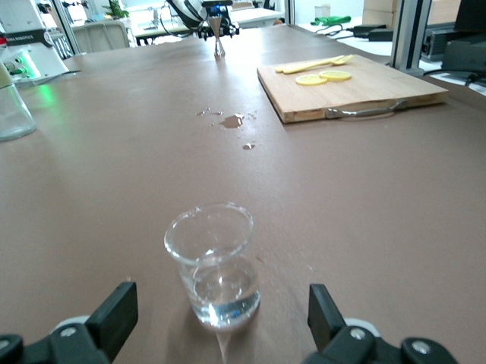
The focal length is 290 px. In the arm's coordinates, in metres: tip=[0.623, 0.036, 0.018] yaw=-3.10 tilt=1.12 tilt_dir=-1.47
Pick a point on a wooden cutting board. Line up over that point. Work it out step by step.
Wooden cutting board: pixel (375, 86)
Spot straight below the gripper: (225, 290)
Gap right in the image ≈ 0.223 m
Gap up in the image ≈ 0.363 m
Image right, in the arm's axes = (cos(yaw), sin(yaw)) = (cos(-3.10), sin(-3.10)) = (-0.999, -0.042)
Image up, in the arm's axes = (-sin(yaw), cos(yaw)) = (0.042, -0.999)
Move = gap right × image right + gap up × image up = 0.223 × (-0.999, -0.042) + 0.363 × (0.042, -0.999) = (-0.208, -0.372) m
Goal = tip + move = (0.623, 0.036) + (-0.208, -0.372) = (0.415, -0.336) m
Length of the move = √((-0.208)² + (-0.372)²) = 0.426 m
Already lined up (within 0.02 m)? 0.426 ≥ 0.02, so no
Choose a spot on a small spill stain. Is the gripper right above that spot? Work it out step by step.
Small spill stain: pixel (233, 121)
Spot straight below the gripper: (225, 290)
Gap right in the image ≈ -0.006 m, after correcting for the viewing angle (in raw pixels, the point is right of the landing spot)
Gap up in the image ≈ 0.325 m
Image right, in the arm's axes = (cos(yaw), sin(yaw)) = (cos(-3.10), sin(-3.10)) = (-0.999, -0.042)
Image up, in the arm's axes = (-sin(yaw), cos(yaw)) = (0.042, -0.999)
Move = gap right × image right + gap up × image up = -0.006 × (-0.999, -0.042) + 0.325 × (0.042, -0.999) = (0.020, -0.324) m
Goal = tip + move = (0.623, 0.036) + (0.020, -0.324) = (0.643, -0.288) m
Length of the move = √(0.020² + (-0.324)²) = 0.325 m
Lined up (within 0.02 m)? 0.325 ≥ 0.02, so no
